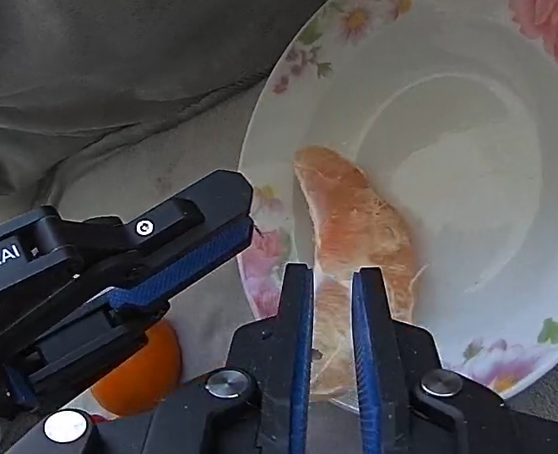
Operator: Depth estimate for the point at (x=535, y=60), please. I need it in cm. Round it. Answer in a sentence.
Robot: Seen from the camera, the point at (x=535, y=60) lies at a depth of 16 cm.
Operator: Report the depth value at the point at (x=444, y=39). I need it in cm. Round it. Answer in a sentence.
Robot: The distance from the camera to the point at (x=444, y=39) is 19 cm.
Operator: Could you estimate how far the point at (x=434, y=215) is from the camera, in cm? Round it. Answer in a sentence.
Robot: In camera coordinates, the point at (x=434, y=215) has a depth of 20 cm.
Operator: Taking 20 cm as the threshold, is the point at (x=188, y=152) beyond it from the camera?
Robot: yes
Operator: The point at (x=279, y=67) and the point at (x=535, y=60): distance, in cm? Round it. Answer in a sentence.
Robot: A straight line from the point at (x=279, y=67) to the point at (x=535, y=60) would be 12 cm long.
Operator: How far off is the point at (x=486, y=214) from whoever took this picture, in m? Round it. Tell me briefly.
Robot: The point at (x=486, y=214) is at a depth of 0.18 m.
